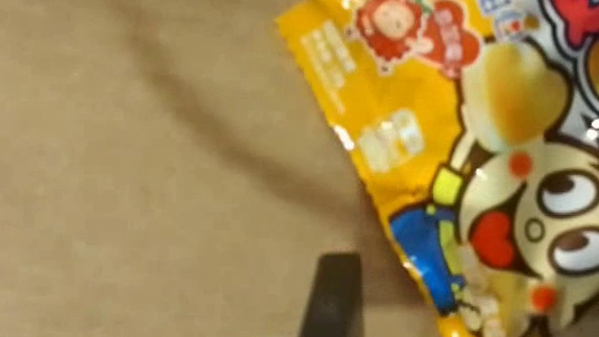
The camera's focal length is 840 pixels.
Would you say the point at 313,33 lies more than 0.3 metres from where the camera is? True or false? false
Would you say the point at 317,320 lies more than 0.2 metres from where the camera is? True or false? false
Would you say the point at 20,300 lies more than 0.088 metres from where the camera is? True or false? true
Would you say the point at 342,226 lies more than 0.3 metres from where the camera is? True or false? false
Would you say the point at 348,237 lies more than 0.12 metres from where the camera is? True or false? true
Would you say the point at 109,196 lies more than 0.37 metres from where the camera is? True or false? false
